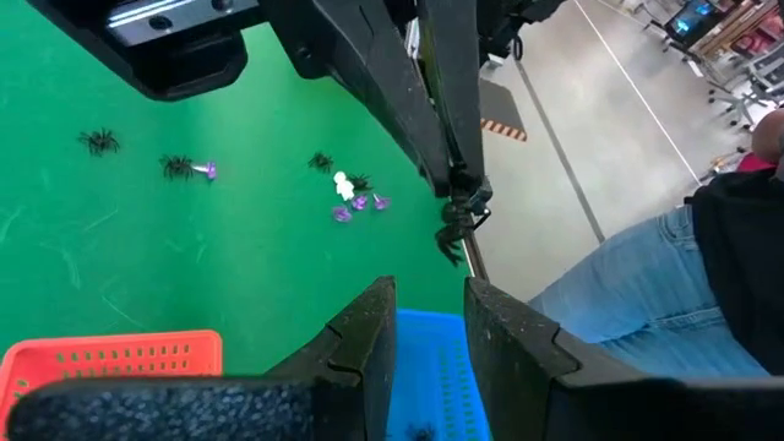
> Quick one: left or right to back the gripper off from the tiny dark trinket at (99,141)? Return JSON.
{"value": "right"}
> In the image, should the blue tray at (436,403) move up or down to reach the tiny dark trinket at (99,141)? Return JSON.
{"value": "up"}
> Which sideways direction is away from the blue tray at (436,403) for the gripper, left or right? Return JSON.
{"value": "left"}
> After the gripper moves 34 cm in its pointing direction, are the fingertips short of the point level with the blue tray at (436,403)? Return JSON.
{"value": false}
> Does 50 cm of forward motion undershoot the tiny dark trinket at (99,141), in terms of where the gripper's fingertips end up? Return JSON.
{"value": false}
